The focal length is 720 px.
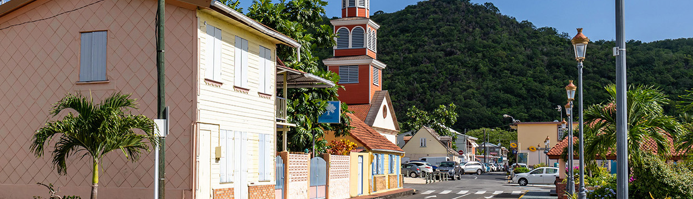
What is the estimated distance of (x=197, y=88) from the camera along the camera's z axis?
57.4 ft

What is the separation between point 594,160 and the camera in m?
21.1

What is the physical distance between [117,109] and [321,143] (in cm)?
1572

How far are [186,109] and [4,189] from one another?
5.81 m

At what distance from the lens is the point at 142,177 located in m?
17.5

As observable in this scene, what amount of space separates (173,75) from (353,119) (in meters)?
25.1

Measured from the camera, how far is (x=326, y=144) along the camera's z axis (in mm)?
31943

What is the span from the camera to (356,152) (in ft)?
109

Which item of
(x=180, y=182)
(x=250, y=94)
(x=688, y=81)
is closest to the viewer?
(x=180, y=182)

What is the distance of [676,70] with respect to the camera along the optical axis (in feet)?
236

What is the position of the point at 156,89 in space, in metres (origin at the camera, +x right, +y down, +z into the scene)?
(-4.79, -0.25, 17.72)

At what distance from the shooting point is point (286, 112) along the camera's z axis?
941 inches

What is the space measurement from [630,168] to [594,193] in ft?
12.2

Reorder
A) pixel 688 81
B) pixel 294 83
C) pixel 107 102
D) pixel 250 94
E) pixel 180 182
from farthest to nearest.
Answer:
pixel 688 81 > pixel 294 83 > pixel 250 94 > pixel 180 182 > pixel 107 102

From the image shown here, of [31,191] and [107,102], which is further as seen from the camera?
[31,191]

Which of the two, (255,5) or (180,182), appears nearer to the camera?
(180,182)

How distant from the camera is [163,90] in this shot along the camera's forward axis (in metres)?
15.0

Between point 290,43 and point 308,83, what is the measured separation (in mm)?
3387

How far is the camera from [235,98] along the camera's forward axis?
19.7m

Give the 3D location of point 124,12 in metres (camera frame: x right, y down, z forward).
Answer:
(-5.73, -2.25, 18.10)

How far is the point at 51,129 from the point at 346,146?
18.9m

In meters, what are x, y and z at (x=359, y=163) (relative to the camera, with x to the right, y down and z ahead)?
(0.57, 2.96, 33.37)

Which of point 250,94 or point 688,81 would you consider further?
point 688,81
